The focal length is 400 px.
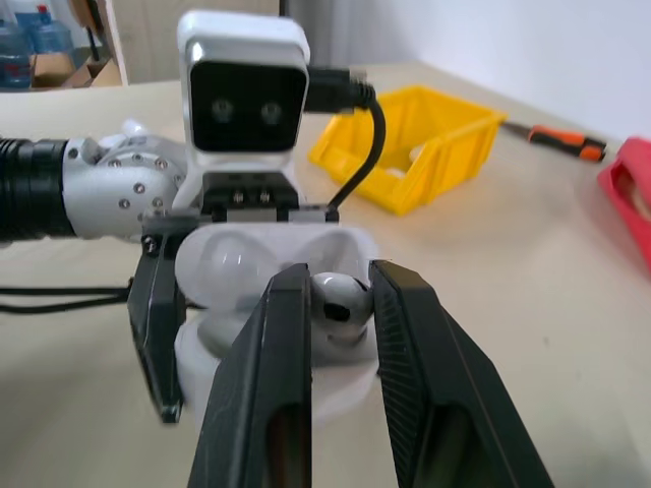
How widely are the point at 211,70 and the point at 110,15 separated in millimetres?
831

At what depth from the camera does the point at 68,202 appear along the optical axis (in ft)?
0.668

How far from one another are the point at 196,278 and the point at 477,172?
15.22 inches

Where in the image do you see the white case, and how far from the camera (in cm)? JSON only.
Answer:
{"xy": [230, 266], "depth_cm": 10.7}

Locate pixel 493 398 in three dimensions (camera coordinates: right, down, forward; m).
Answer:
(0.026, 0.024, 0.060)

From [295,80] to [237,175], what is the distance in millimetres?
46

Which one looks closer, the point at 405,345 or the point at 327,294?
the point at 405,345

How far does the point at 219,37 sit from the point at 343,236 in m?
0.081

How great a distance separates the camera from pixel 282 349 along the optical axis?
0.064 m

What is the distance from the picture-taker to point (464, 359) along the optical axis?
0.211 feet

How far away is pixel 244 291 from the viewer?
4.21 inches

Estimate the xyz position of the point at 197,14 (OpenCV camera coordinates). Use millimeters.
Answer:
(-42, -77, 135)

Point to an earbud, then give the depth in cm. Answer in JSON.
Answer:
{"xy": [340, 302], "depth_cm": 9.5}

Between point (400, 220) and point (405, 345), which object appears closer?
point (405, 345)

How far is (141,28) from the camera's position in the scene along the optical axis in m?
0.800

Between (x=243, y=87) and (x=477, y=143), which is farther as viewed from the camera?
(x=477, y=143)

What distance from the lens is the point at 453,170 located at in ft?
1.295

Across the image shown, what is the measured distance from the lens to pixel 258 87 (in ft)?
0.473

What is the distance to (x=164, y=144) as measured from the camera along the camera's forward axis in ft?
0.730
